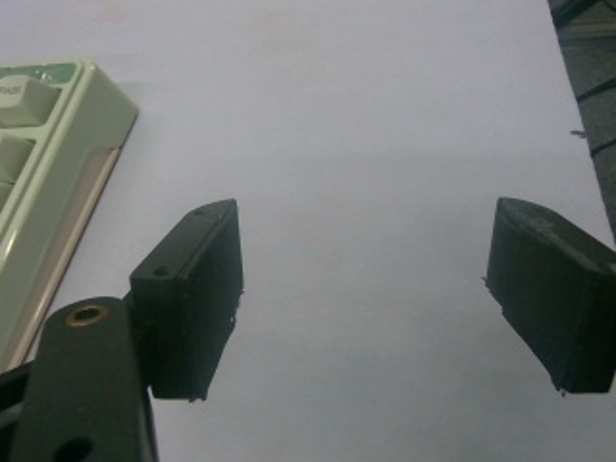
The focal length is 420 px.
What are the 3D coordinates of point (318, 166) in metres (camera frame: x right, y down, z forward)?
(0.005, -0.026, 0.167)

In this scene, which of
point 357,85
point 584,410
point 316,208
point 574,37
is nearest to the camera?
point 584,410

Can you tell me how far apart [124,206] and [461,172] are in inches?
5.35

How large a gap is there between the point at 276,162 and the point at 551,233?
115 mm

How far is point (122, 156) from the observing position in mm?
195

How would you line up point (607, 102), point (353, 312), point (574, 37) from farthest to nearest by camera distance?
point (574, 37) → point (607, 102) → point (353, 312)

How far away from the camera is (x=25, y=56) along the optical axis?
25.9cm

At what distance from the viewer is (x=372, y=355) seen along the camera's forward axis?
0.125 metres

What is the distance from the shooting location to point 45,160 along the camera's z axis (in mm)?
162

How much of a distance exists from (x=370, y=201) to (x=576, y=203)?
2.75 inches

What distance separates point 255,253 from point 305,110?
71 millimetres

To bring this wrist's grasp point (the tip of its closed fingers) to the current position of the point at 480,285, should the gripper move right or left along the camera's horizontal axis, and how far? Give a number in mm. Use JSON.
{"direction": "right", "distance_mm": 38}

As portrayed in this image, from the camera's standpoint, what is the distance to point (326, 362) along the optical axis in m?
0.127

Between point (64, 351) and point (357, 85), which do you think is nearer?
point (64, 351)

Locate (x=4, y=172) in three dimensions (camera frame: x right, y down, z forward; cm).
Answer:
(-10.9, -2.1, 15.8)

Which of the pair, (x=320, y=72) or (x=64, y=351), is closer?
(x=64, y=351)

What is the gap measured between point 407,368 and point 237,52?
176mm

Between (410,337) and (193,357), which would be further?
(410,337)

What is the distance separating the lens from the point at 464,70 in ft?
0.577

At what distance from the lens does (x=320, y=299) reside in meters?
0.138

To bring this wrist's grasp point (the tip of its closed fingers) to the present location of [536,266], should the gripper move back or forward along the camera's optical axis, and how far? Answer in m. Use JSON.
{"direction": "back", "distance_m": 0.030}

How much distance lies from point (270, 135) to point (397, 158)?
0.185 ft

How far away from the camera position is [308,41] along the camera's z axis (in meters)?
0.210

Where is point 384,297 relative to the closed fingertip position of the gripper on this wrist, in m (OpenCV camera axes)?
(0.008, 0.015, 0.022)

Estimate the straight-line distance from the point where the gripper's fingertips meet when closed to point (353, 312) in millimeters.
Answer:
29

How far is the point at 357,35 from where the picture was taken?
20.4 cm

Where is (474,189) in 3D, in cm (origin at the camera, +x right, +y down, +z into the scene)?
(6.0, -1.5, 14.6)
